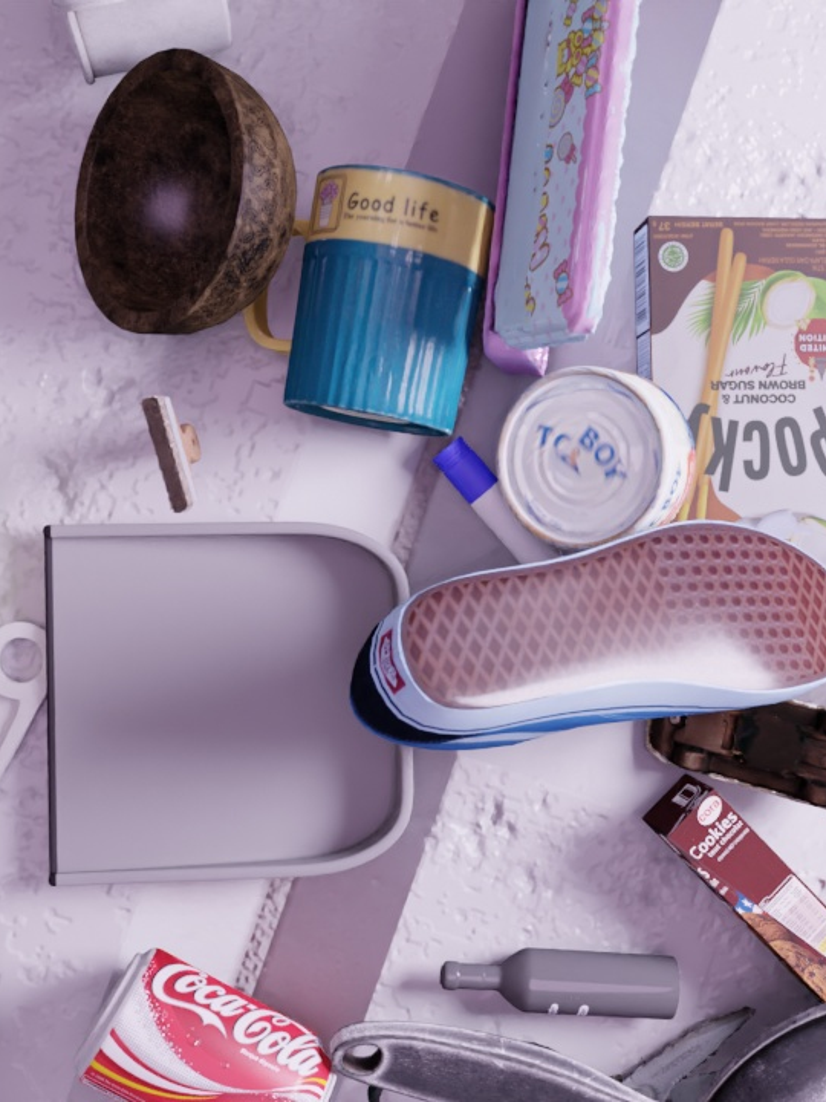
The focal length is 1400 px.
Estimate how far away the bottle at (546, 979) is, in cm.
67.2
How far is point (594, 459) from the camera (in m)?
0.63
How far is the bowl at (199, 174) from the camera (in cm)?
62.2
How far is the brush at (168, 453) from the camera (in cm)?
59.2
